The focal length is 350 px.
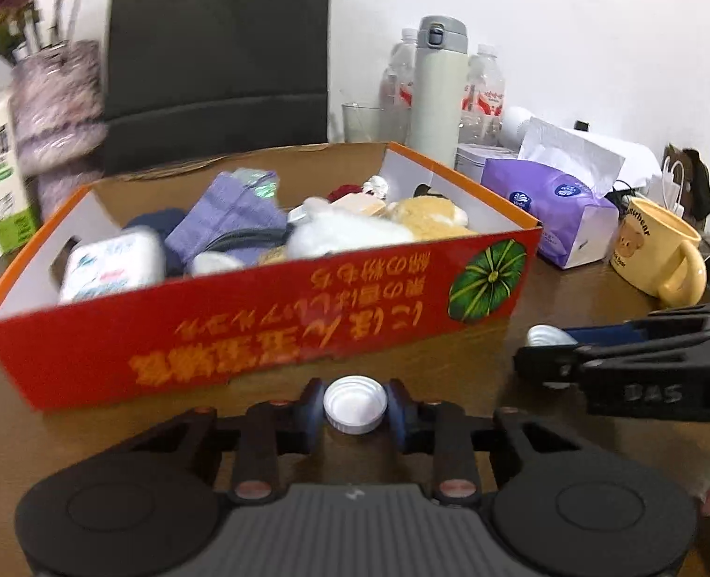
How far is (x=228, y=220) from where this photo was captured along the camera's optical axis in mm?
270

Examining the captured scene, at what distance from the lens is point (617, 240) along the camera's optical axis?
0.296m

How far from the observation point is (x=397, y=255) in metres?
0.155

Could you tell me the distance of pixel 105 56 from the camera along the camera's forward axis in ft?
0.776

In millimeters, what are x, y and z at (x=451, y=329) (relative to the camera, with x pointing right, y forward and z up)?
(59, 207, -25)

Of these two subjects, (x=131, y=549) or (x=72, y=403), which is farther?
(x=72, y=403)

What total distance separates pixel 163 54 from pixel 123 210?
0.171 m

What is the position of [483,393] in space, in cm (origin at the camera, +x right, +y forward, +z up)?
(6.8, 17.2, -5.6)

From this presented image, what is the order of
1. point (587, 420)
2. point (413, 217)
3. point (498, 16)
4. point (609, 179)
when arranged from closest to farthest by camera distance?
point (587, 420)
point (413, 217)
point (609, 179)
point (498, 16)

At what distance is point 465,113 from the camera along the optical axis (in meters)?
0.461

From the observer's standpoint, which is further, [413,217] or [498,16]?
[498,16]

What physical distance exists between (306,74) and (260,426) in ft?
1.164

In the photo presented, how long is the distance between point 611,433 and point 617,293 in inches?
6.82

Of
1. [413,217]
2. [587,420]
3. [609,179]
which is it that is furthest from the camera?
[609,179]

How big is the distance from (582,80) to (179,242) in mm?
766

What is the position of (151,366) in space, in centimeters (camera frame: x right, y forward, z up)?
(-9.6, 14.1, -3.5)

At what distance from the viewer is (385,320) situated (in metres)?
0.179

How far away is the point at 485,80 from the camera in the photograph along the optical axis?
0.445 m

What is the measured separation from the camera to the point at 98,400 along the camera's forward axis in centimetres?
14.1

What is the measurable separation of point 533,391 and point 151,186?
358mm

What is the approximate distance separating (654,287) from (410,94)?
0.373 meters

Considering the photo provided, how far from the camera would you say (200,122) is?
32.0cm

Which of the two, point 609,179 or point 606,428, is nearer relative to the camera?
point 606,428
